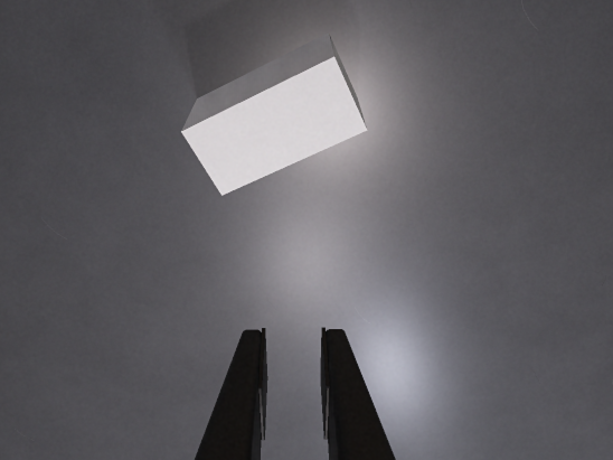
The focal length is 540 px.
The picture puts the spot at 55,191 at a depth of 12.5 inches.
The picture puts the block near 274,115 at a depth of 9.7 inches.
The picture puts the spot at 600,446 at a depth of 17.7 inches.
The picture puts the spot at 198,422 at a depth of 16.9 inches.
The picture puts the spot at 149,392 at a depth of 16.1 inches.
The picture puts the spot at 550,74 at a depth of 11.3 inches.
